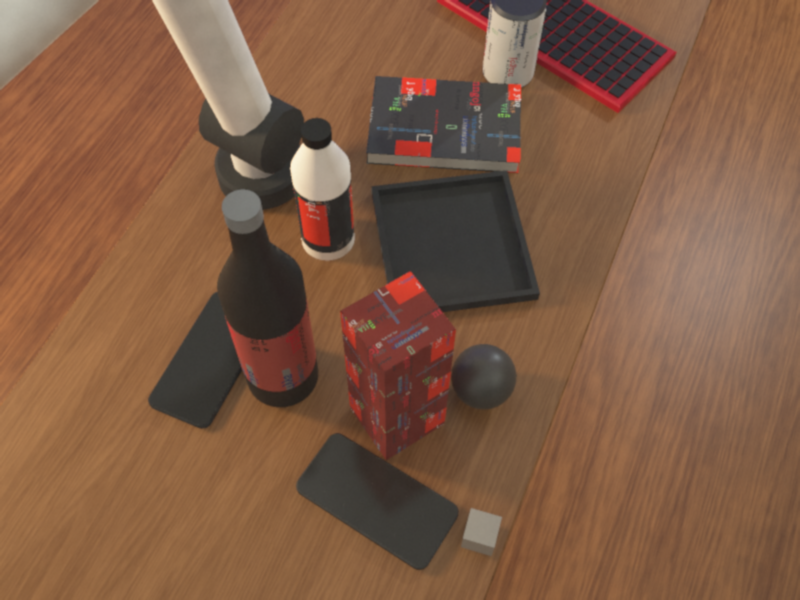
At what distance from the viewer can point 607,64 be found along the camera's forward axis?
1.165 meters

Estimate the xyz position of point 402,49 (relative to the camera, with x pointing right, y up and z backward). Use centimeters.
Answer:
(0.3, 33.2, -119.8)

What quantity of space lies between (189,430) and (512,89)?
575mm

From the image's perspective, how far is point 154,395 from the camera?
93.5 centimetres

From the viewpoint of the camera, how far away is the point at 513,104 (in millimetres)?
1123

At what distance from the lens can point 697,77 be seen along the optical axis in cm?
206.6

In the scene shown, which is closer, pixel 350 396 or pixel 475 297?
pixel 350 396

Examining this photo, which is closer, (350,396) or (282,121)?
(350,396)

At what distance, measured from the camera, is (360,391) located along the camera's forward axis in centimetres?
85.1

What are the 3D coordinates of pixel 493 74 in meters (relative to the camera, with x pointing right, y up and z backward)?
(0.119, 0.286, -1.146)

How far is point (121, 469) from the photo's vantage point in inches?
35.55

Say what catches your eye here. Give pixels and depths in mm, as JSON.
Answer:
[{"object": "bottle", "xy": [266, 308], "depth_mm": 771}, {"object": "box", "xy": [398, 363], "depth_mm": 736}]

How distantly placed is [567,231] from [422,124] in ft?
0.727

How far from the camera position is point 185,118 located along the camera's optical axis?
199.5 centimetres

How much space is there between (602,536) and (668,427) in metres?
0.243

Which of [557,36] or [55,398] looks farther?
[557,36]

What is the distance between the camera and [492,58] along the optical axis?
112.7cm

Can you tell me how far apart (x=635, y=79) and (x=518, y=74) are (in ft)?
0.497
